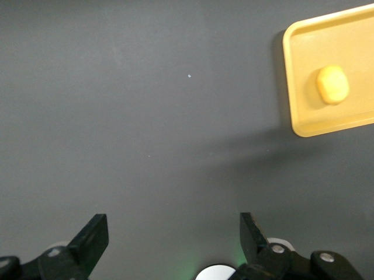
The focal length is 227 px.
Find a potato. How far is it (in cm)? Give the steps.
Location: (333, 86)
Edge pixels: (324, 68), (341, 101)
Span in the image = sqrt((341 - 324)^2 + (101 - 68)^2) = 37 px
Real span ≈ 8.4 cm
Depth = focal length * real span / span in the image = 227 * 8.4 / 37 = 51.5 cm
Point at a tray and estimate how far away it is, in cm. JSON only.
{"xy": [304, 111], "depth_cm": 56.5}
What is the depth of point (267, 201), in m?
0.630
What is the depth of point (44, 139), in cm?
58.7
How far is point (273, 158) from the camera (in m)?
0.600
